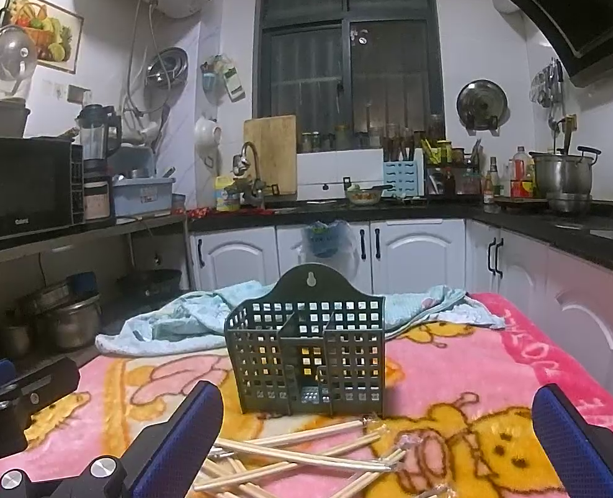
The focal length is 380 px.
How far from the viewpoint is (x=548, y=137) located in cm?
167.8

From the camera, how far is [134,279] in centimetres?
165.5

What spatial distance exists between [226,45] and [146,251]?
4.545 ft

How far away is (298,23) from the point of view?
223.4 cm

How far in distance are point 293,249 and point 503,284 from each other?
0.92 m

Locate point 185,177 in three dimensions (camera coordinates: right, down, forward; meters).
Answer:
(-0.683, -0.397, 2.030)

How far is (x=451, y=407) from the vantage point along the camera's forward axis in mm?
387

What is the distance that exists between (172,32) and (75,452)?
89.63 inches

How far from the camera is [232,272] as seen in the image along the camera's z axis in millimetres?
1761

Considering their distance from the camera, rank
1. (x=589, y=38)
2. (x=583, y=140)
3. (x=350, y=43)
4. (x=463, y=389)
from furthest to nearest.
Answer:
(x=350, y=43) → (x=583, y=140) → (x=589, y=38) → (x=463, y=389)

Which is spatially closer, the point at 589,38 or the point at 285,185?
the point at 589,38

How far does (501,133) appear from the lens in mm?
1916

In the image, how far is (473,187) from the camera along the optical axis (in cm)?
188.3

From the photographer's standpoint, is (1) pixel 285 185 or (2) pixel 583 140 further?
(1) pixel 285 185

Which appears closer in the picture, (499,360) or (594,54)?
(499,360)

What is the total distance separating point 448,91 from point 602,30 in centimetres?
113.4

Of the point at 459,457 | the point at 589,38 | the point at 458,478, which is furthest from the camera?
the point at 589,38

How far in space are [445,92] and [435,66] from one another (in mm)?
203

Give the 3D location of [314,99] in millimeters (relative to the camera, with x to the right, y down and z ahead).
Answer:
(21, -957, 2314)

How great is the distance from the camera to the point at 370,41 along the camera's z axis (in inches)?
84.75

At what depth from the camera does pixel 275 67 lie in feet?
7.71

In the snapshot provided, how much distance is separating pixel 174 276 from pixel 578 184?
1701 mm

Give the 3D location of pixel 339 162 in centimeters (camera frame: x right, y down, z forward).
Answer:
(18.1, -49.6, 216.0)
